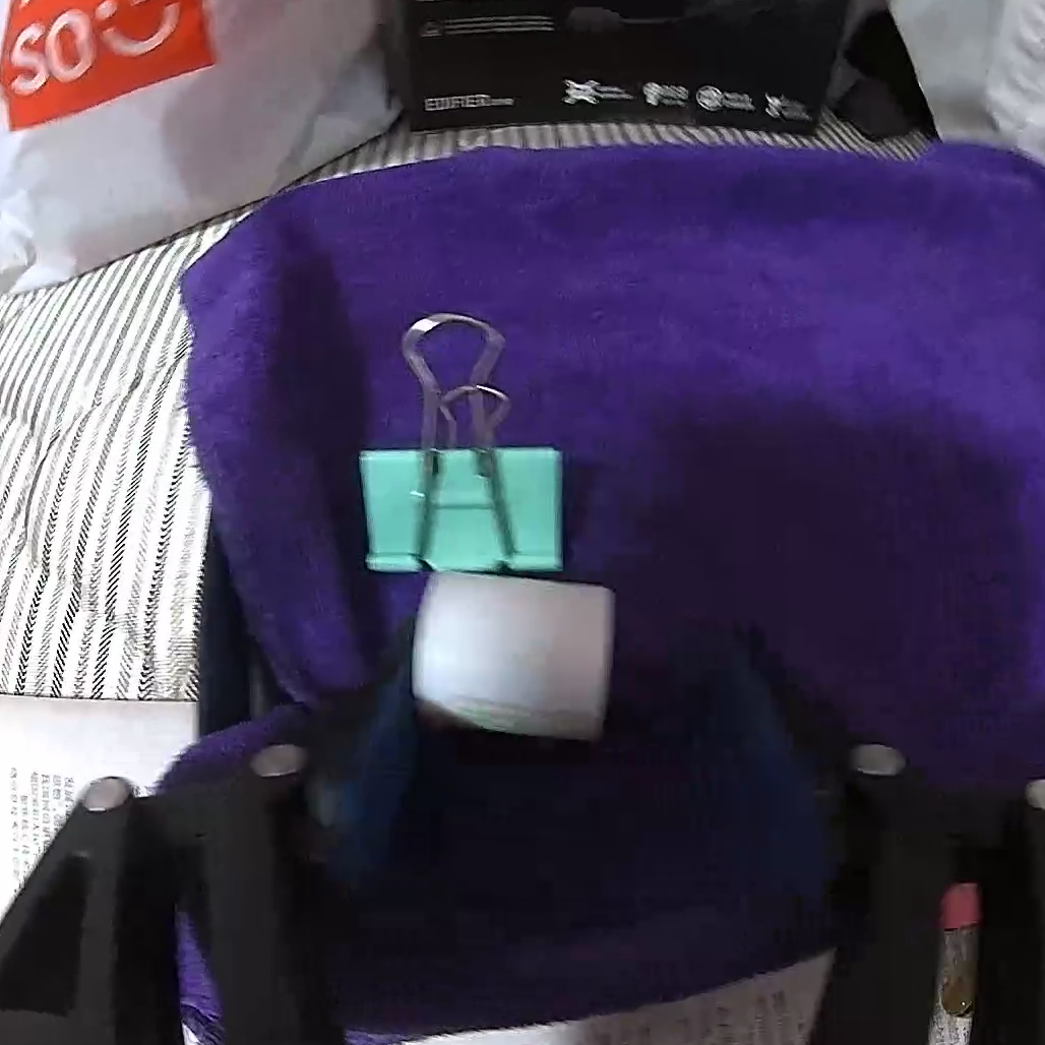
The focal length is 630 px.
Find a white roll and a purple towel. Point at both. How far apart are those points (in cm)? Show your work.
White roll: pixel (514, 656), depth ~ 10.0 cm
Purple towel: pixel (790, 382), depth ~ 17.1 cm
Difference across the image ~ 9.2 cm
Depth difference = 17.1 - 10.0 = 7.1 cm
Distance = sqrt(difference across the image**2 + depth difference**2) = sqrt(9.2**2 + 7.1**2) = 11.6 cm
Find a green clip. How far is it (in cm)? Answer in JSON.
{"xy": [463, 509], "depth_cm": 12.9}
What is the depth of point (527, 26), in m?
0.219
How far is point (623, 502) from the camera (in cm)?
14.7
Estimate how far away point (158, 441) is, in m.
0.159
